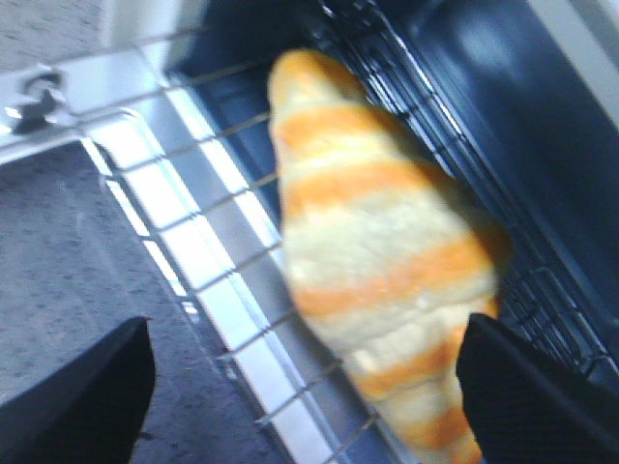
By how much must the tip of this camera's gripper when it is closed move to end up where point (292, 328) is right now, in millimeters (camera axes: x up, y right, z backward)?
(-14, -10, -87)

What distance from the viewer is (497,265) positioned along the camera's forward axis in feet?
0.504

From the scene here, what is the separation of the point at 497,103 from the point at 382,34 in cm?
8.1

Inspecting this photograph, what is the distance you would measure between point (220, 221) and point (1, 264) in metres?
0.092

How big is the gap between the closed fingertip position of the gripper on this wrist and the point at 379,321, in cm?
3.9

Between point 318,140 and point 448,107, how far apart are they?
167mm

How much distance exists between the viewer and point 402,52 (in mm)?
293

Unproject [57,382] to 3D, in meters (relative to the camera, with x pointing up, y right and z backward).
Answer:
(-0.029, -0.046, -0.086)

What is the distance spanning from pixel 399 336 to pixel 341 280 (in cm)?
2.5

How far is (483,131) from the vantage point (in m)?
0.291

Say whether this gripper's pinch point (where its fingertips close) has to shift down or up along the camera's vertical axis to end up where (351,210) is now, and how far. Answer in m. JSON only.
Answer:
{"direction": "up", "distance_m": 0.035}

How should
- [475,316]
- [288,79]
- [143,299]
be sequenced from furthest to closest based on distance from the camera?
[143,299], [288,79], [475,316]

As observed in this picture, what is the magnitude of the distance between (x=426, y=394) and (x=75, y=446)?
0.359ft

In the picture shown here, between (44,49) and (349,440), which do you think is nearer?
(349,440)

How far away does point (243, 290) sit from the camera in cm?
19.8

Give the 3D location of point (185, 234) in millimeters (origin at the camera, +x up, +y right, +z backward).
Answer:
(-5, -53, -195)

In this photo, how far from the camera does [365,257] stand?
147 mm

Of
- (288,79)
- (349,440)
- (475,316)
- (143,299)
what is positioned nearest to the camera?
(475,316)

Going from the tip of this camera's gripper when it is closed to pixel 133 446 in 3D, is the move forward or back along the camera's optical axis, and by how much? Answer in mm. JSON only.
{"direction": "back", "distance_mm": 27}

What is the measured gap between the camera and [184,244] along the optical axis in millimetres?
193

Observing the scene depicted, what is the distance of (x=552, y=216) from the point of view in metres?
0.280

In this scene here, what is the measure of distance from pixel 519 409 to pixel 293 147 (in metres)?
0.106

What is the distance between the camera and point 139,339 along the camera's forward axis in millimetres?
101

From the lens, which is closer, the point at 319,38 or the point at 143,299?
the point at 143,299

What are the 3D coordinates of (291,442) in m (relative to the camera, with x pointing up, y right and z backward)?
(-0.087, -0.009, -0.189)

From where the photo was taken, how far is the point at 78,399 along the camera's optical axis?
3.11 inches
